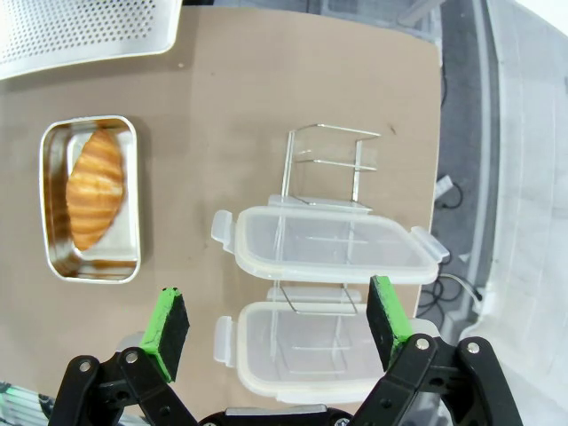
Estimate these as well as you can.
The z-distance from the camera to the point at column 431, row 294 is 57 in.
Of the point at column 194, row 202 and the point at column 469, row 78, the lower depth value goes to the point at column 194, row 202.
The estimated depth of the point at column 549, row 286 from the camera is 39 in.
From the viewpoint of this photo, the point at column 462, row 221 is 56 in away.
